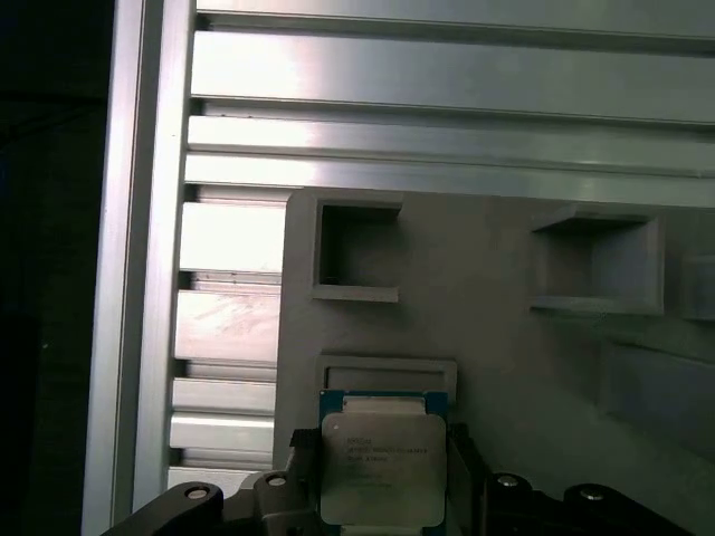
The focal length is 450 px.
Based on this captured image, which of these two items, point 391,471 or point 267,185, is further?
point 267,185

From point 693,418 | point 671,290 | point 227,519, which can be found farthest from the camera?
point 671,290

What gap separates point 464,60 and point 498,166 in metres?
0.05

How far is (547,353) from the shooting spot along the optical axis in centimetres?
19.3

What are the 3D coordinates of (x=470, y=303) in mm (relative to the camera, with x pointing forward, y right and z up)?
(194, 50, -13)

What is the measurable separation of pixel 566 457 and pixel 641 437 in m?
0.03

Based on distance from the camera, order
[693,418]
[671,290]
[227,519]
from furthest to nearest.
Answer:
[671,290] > [693,418] > [227,519]

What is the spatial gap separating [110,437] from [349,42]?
21.0cm

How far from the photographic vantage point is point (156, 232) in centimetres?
20.1

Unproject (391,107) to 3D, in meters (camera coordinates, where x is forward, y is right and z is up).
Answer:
(0.203, 0.017, 0.076)

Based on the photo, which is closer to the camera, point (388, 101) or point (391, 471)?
point (391, 471)

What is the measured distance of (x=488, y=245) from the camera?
0.20m

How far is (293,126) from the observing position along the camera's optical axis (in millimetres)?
204

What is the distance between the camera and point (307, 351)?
0.19 m

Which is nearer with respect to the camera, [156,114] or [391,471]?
[391,471]

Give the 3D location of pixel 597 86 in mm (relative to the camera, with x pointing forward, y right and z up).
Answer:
(203, 112, 86)

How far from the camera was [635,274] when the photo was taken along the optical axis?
0.16 m

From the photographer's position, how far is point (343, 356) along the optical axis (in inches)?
7.16

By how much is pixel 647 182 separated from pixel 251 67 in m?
0.19

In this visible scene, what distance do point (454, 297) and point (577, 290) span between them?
5.4 cm

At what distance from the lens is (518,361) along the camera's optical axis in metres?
0.19

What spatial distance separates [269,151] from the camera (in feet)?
0.67

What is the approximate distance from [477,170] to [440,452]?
123 millimetres
